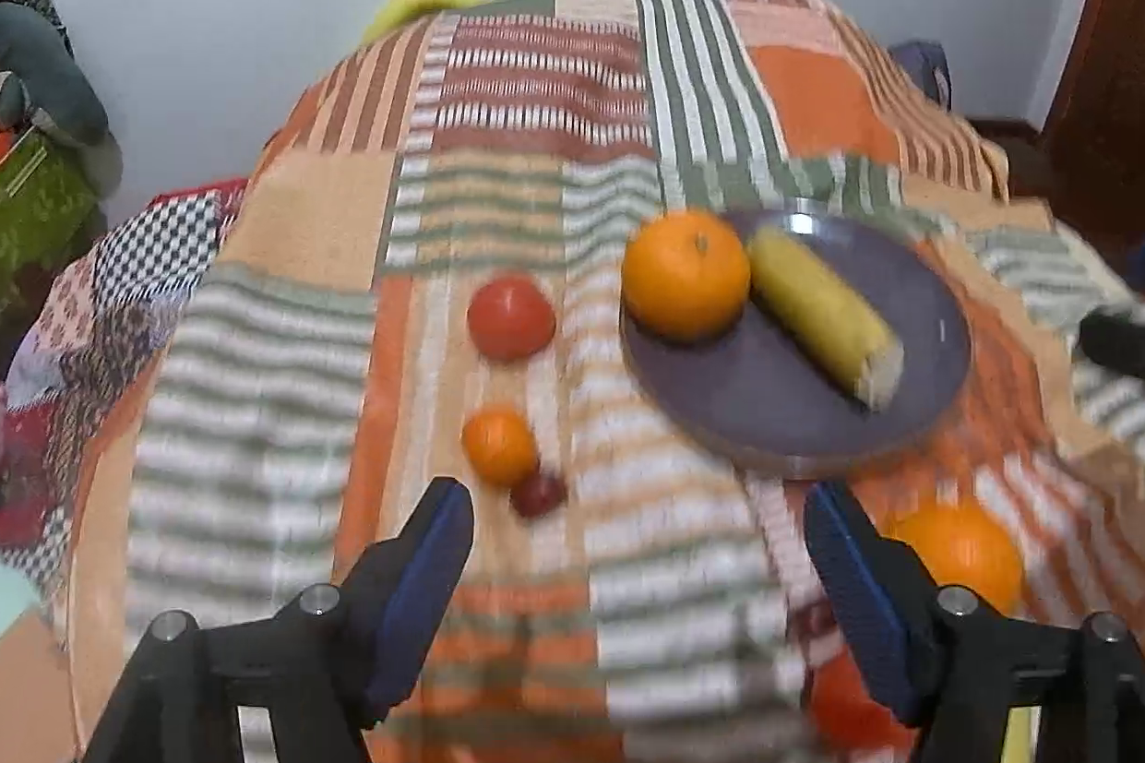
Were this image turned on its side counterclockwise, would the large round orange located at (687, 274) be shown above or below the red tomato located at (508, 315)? above
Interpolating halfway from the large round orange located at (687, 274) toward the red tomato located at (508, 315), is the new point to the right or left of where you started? left
